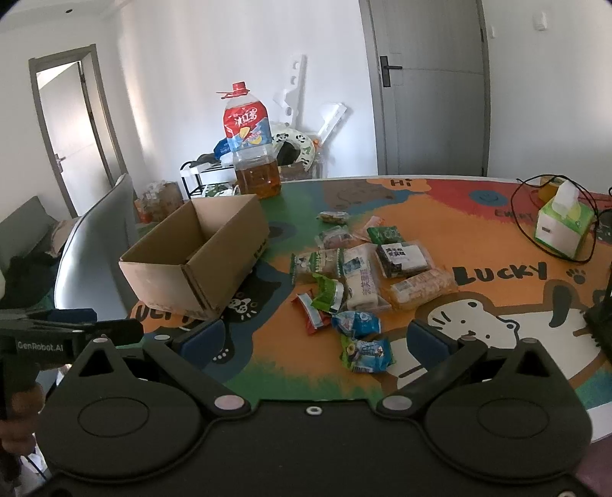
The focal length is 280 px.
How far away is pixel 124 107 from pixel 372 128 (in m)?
2.37

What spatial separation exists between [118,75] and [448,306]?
3167 mm

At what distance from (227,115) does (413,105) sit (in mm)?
1621

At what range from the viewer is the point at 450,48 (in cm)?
140.2

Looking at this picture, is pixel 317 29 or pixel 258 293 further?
pixel 317 29

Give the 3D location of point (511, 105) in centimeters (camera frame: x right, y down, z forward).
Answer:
(116.8, -87.3, 121.8)

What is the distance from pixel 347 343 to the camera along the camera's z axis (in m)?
0.29

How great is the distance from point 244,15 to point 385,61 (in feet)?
3.59

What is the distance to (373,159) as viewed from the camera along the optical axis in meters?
2.04

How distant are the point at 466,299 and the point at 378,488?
356 mm

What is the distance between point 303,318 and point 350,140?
6.183ft

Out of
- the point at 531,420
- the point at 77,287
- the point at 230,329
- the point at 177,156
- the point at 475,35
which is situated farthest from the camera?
the point at 177,156

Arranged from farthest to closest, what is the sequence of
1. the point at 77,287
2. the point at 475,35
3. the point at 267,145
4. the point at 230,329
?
the point at 475,35 > the point at 267,145 > the point at 77,287 > the point at 230,329

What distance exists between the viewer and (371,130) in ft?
6.25

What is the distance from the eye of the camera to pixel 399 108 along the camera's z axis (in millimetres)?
1763

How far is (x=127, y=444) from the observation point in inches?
1.43

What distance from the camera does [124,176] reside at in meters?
0.63

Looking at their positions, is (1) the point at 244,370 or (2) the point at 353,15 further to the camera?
(2) the point at 353,15

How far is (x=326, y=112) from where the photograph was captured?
74.41 inches

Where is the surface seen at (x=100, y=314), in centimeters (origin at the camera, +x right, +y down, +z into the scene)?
(-51.1, 14.7, 53.3)

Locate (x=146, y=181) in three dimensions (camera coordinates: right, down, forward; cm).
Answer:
(-175.8, -74.7, 256.6)

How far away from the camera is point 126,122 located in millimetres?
2170
